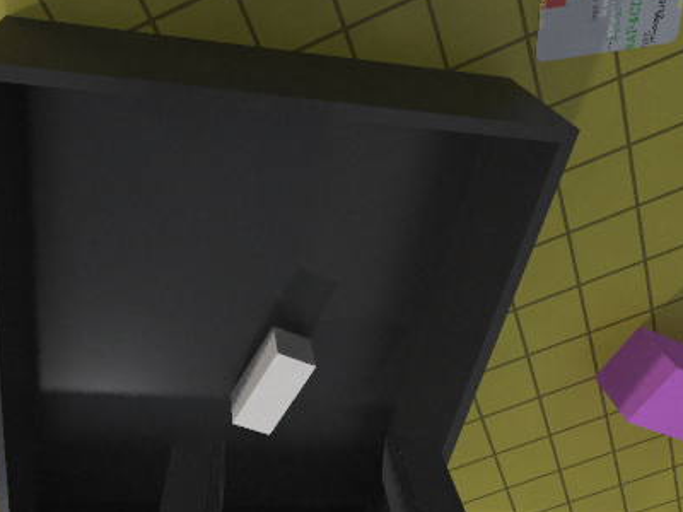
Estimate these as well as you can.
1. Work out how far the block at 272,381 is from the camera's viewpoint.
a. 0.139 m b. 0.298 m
b
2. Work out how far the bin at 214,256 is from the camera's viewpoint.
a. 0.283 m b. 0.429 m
a
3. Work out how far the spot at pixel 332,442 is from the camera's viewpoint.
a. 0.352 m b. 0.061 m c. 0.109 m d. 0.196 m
a
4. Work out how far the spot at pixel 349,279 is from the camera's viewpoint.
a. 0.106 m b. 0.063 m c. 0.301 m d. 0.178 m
c
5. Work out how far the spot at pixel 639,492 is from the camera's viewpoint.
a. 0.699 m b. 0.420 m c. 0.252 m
b
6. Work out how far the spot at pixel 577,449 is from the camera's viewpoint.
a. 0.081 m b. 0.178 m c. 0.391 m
c
